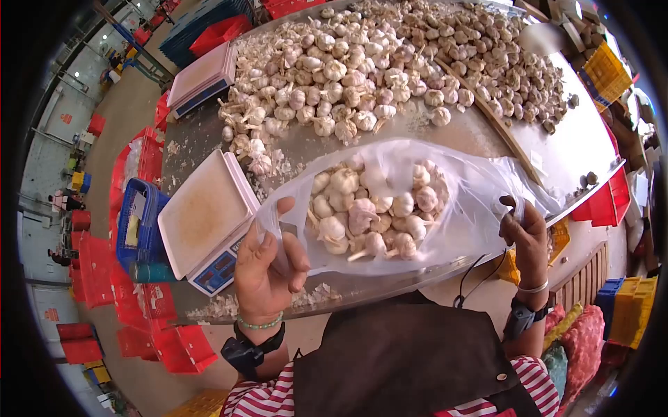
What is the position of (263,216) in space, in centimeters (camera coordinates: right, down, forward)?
(-8.3, 0.7, 21.6)

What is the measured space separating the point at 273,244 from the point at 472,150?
0.584 meters

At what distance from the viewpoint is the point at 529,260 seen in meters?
0.206

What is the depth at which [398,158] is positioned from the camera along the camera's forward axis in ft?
1.035

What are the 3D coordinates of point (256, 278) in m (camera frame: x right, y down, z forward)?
(-0.083, 0.066, 0.187)

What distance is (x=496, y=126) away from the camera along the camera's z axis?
51.3 centimetres

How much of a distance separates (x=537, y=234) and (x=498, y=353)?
0.561 ft

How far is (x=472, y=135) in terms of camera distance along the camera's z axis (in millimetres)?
521

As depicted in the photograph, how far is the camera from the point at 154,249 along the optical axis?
50.2 centimetres

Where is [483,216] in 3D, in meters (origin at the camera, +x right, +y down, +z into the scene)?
(0.264, 0.012, 0.334)

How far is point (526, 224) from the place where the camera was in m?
0.223

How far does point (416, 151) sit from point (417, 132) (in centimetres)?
28.8

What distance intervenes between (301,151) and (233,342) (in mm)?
517

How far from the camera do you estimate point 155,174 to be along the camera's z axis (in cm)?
99.6

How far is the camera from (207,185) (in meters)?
0.476

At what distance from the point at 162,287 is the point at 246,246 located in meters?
1.172

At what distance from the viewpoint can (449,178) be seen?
0.413 m
